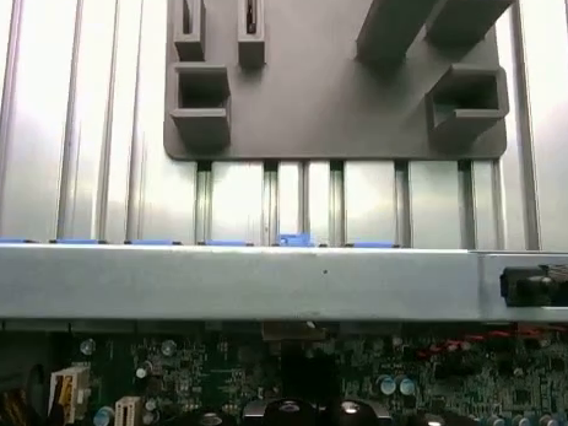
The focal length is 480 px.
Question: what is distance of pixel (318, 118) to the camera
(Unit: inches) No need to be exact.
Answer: 12 inches

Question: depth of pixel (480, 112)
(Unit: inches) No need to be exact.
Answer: 10 inches

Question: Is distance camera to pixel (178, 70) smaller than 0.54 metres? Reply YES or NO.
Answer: YES

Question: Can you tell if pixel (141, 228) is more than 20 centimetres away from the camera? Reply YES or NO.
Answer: YES

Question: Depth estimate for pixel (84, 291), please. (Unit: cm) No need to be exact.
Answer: 11 centimetres

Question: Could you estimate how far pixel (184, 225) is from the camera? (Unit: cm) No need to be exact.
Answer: 28 centimetres

